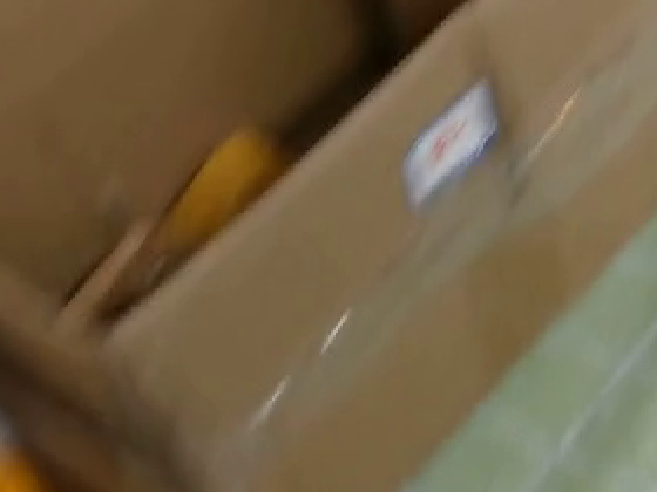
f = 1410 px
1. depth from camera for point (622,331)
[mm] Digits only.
618
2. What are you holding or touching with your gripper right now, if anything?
I can't clearly see my gripper in this blurry view, so I can't tell whether it's holding or touching anything.
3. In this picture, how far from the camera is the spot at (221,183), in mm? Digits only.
628
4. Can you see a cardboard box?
Yes, I can.
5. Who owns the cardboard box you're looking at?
I can't tell from the photo who owns the box.
